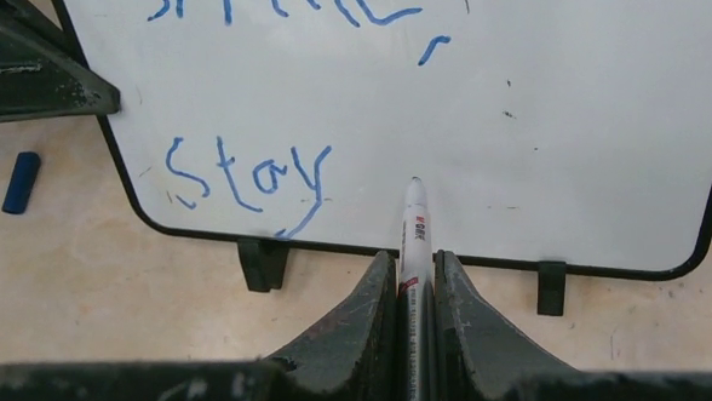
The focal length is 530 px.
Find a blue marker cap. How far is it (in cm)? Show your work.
Position in the image: (28, 161)
Edge pixels: (12, 213), (31, 152)
Span in the image = √((31 − 12)² + (213 − 152)²) = 64 px
Real span ≈ 4.3 cm
Depth = focal length × real span / span in the image = 530 × 4.3 / 64 = 35.6 cm
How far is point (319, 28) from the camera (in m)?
0.230
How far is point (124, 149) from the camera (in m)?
0.282
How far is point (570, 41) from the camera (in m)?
0.212
